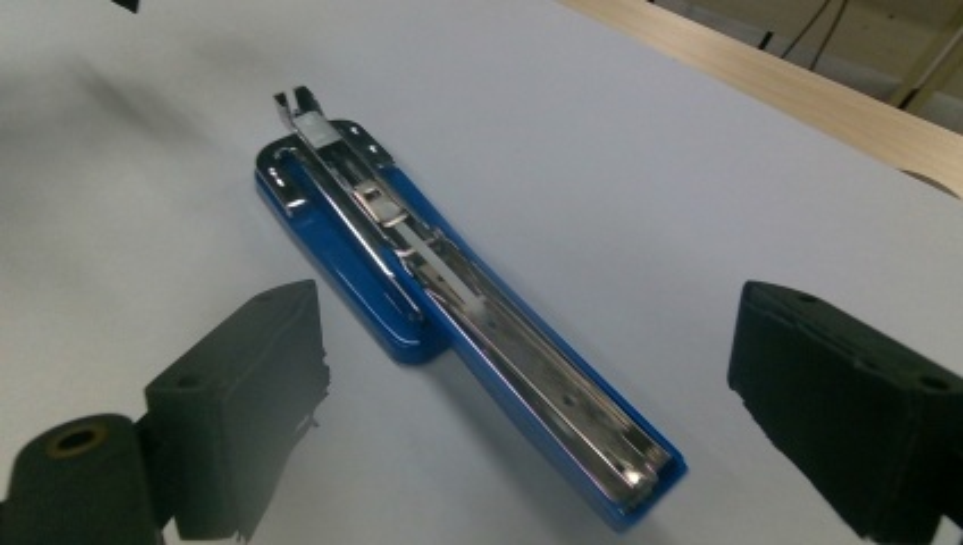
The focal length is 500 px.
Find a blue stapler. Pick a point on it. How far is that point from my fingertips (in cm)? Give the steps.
Where the fingertips would meet: at (519, 300), depth ≈ 11.2 cm
Blue stapler: at (432, 300), depth ≈ 16.0 cm
Ahead = object depth − fingertip depth = 16.0 − 11.2 = 4.8 cm
Right of the fingertips ≈ -2.4 cm
Down from the fingertips ≈ 0.3 cm
Distance = √(ahead² + right² + down²) = √(4.8² + (-2.4)² + 0.3²) = 5.4 cm
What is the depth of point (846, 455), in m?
0.070
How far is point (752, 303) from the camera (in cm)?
8.8
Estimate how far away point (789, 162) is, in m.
0.255
